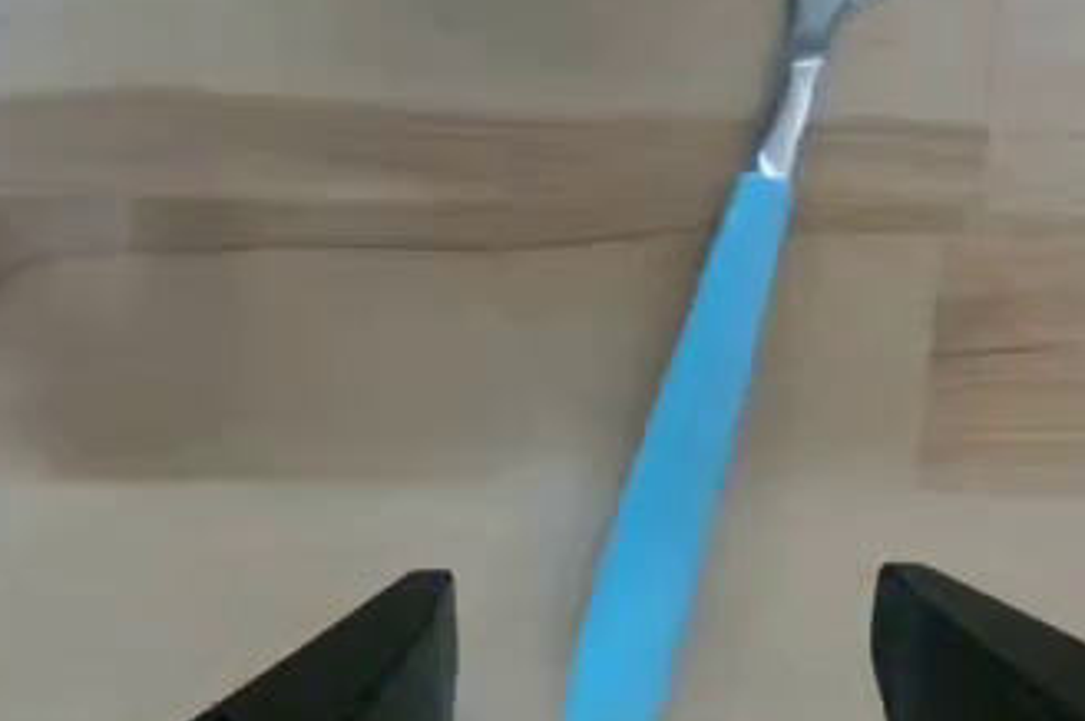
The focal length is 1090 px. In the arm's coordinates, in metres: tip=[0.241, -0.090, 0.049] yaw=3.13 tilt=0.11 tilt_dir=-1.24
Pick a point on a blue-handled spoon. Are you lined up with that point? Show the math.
Blue-handled spoon: pixel (689, 451)
Going straight down, the gripper lands at: (670, 477)
Gap right in the picture ≈ 0.003 m
Gap up in the picture ≈ 0.004 m
Picture right, in the arm's axes = (cos(yaw), sin(yaw)) = (cos(3.13), sin(3.13)) = (-1.000, 0.012)
Picture up, in the arm's axes = (-sin(yaw), cos(yaw)) = (-0.012, -1.000)
Move = gap right · picture right + gap up · picture up = 0.003 · (-1.000, 0.012) + 0.004 · (-0.012, -1.000) = (-0.003, -0.004) m
New position = tip + move = (0.241, -0.090) + (-0.003, -0.004) = (0.238, -0.094) m
Length of the move = √((-0.003)² + (-0.004)²) = 0.005 m
Lined up (within 0.02 m)? 0.005 < 0.02, so yes
